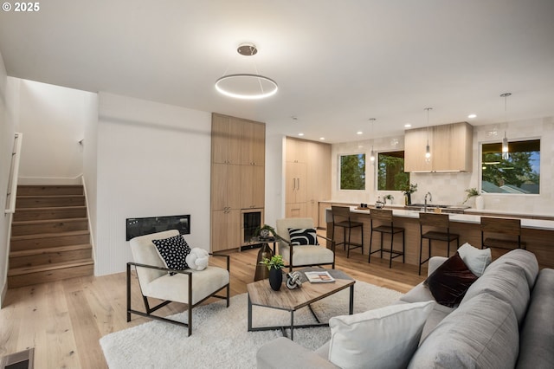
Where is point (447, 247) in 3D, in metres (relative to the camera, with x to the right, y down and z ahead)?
(2.54, 0.93, 4.21)

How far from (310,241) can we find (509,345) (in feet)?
10.4

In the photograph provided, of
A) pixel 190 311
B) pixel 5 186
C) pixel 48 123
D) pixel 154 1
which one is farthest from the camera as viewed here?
pixel 48 123

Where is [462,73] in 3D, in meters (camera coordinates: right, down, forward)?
(2.06, -1.23, 3.13)

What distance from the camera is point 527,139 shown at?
5.25m

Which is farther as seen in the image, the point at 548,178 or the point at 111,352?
the point at 548,178

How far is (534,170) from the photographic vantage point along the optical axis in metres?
5.19

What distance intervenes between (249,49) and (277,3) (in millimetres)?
727

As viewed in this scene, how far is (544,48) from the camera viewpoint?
8.46ft

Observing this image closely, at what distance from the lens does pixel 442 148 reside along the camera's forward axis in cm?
570

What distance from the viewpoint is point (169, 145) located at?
4656 millimetres

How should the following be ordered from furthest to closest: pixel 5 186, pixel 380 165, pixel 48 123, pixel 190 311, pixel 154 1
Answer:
pixel 380 165 > pixel 48 123 > pixel 5 186 > pixel 190 311 > pixel 154 1

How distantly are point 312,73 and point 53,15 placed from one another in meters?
2.38

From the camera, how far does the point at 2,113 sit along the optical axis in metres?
3.12

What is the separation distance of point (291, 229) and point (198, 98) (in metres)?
2.42

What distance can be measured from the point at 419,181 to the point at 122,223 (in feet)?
20.0

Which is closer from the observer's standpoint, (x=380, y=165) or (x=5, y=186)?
(x=5, y=186)

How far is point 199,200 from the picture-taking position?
16.5 ft

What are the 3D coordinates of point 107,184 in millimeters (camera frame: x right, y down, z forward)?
(-2438, 6, 4074)

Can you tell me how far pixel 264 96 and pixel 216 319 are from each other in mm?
2298

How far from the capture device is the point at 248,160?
5.70 meters

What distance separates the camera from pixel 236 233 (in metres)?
5.49

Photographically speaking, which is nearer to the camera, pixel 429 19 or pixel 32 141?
pixel 429 19
